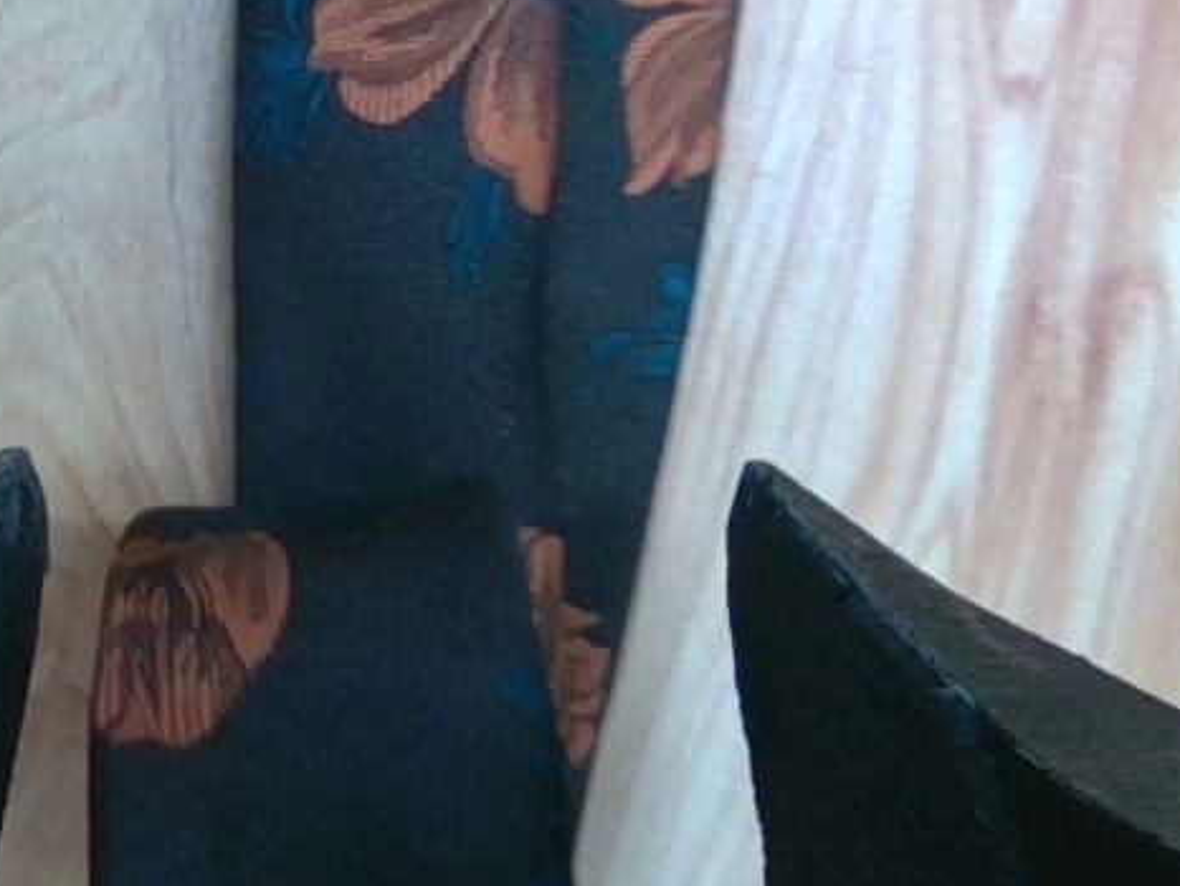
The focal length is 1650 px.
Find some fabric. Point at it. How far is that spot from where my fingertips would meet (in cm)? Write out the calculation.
Where the fingertips would meet: at (381, 510), depth: about 14.9 cm
Fabric: at (360, 629), depth: about 14.8 cm
Ahead = object depth - fingertip depth = 14.8 - 14.9 = -0.1 cm
Right of the fingertips: about -0.2 cm
Down from the fingertips: about 1.1 cm
Distance = sqrt(ahead^2 + right^2 + down^2) = sqrt((-0.1)^2 + (-0.2)^2 + 1.1^2) = 1.1 cm
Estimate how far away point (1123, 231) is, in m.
0.181
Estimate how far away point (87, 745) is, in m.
0.165
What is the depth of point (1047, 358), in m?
0.179
